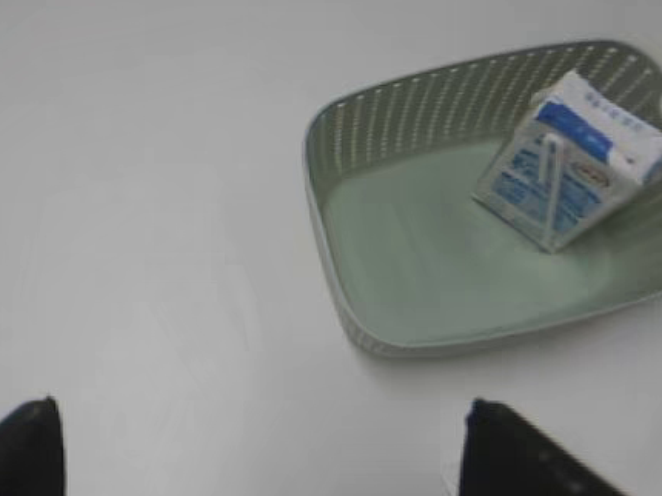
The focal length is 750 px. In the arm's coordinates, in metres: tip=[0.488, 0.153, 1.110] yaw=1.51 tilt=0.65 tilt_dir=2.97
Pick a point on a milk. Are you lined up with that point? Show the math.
Milk: pixel (567, 162)
Spot straight below the gripper: (201, 472)
Error right in the picture ≈ 0.190 m
Error up in the picture ≈ 0.164 m
Picture right, in the arm's axes = (cos(yaw), sin(yaw)) = (cos(1.51), sin(1.51)) = (0.061, 0.998)
Picture up, in the arm's axes = (-sin(yaw), cos(yaw)) = (-0.998, 0.061)
Move = error right * picture right + error up * picture up = 0.190 * (0.061, 0.998) + 0.164 * (-0.998, 0.061) = (-0.152, 0.200) m
Target = tip + move = (0.488, 0.153) + (-0.152, 0.200) = (0.336, 0.353) m
Length of the move = sqrt((-0.152)^2 + 0.200^2) = 0.251 m
Lined up (within 0.02 m)? 0.251 >= 0.02, so no
